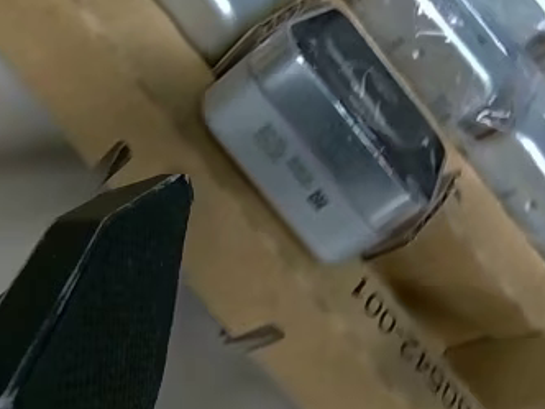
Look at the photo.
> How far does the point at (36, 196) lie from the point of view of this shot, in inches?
about 5.6 in
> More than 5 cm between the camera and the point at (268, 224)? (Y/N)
Y
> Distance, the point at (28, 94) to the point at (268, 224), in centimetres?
about 6.3 cm
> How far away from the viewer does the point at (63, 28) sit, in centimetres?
about 12.1 cm
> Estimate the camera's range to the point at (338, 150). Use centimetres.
about 11.5 cm
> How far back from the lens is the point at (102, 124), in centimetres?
about 13.0 cm
